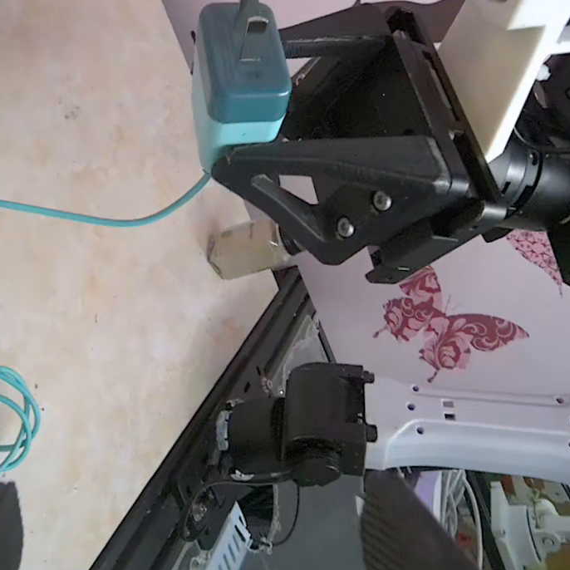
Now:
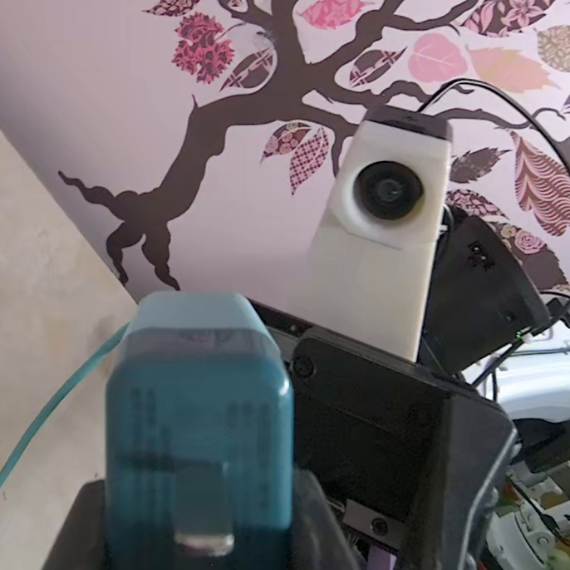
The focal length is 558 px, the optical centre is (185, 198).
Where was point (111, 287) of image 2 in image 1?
hidden
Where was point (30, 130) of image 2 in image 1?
out of view
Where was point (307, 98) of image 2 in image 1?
hidden
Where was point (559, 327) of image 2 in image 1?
out of view
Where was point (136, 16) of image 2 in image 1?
out of view
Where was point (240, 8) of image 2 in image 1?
out of view
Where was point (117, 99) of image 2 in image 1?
out of view
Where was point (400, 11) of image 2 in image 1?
out of view
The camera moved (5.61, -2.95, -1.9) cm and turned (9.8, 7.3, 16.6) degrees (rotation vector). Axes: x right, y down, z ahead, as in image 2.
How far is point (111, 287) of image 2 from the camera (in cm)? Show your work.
Match in image 1: hidden, so can't triangulate
Depth by eye ≈ 76.9 cm
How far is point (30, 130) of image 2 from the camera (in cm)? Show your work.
Match in image 1: out of view, so can't triangulate
Depth by eye ≈ 87.0 cm
